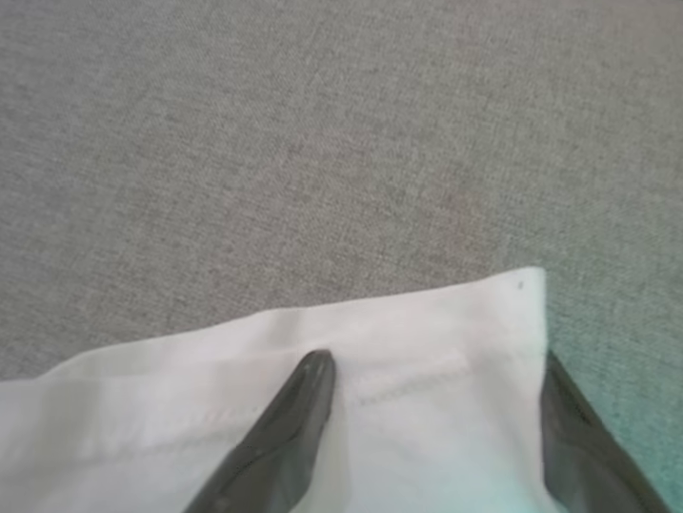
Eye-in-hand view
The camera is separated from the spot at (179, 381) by 4.2 inches.
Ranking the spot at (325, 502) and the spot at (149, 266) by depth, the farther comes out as the spot at (149, 266).
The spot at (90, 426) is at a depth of 4.2 inches.
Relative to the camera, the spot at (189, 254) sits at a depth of 4.7 inches.
